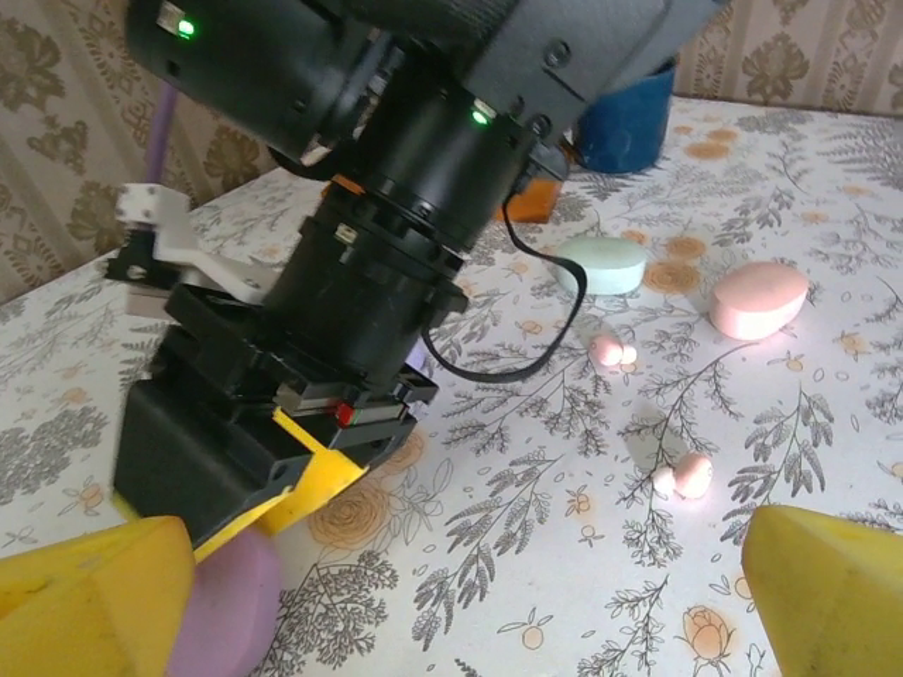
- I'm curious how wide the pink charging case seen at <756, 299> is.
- roughly 5.0 centimetres
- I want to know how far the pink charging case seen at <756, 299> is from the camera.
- roughly 31.2 centimetres
